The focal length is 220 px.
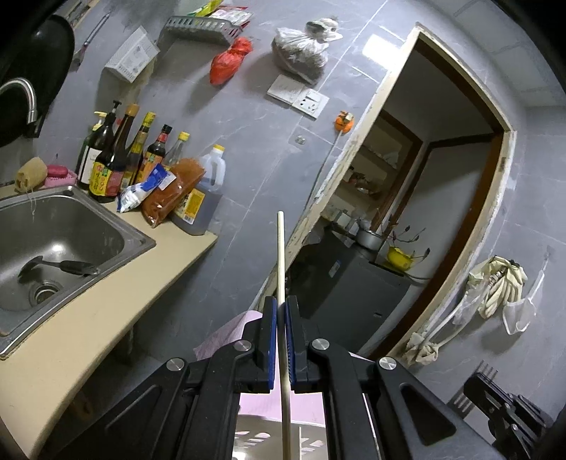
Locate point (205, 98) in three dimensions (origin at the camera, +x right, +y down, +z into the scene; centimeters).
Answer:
(-23.4, -46.6, 53.9)

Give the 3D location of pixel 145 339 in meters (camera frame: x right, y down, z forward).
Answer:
(-0.620, 0.427, 0.801)

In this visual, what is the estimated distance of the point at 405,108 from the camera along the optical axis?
4.963ft

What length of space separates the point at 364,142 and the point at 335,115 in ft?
4.92

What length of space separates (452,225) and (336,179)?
972mm

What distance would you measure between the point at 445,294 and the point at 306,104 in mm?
935

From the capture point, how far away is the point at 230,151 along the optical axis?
593 millimetres

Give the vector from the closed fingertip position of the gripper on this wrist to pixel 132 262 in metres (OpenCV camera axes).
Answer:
(-0.271, -0.006, 0.205)

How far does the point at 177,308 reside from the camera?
29.43 inches

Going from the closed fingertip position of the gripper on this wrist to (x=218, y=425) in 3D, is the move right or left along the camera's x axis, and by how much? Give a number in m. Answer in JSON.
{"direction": "left", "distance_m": 0.016}

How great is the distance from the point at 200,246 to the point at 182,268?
13.4 centimetres

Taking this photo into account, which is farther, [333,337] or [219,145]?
[333,337]

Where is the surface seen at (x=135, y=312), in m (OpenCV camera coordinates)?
(-0.207, 0.094, 0.253)

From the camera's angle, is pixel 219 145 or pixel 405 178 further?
pixel 405 178

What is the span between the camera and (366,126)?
574 millimetres

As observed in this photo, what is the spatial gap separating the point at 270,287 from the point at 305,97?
24.32 inches

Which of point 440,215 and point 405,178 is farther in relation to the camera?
point 405,178

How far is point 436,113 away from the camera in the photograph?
49.49 inches

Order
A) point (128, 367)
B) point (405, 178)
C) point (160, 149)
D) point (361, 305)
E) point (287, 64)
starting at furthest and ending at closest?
point (405, 178) → point (361, 305) → point (128, 367) → point (160, 149) → point (287, 64)

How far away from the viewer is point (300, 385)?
0.07 meters

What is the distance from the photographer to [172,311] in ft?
2.46

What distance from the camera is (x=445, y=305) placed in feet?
2.42

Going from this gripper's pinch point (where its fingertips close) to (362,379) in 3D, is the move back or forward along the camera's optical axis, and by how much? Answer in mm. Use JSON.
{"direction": "back", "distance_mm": 66}

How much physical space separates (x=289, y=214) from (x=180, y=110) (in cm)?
50.0

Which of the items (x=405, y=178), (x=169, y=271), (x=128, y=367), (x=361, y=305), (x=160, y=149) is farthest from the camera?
(x=405, y=178)

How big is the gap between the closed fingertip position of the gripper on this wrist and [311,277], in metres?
1.32

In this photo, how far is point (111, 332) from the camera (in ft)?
0.65
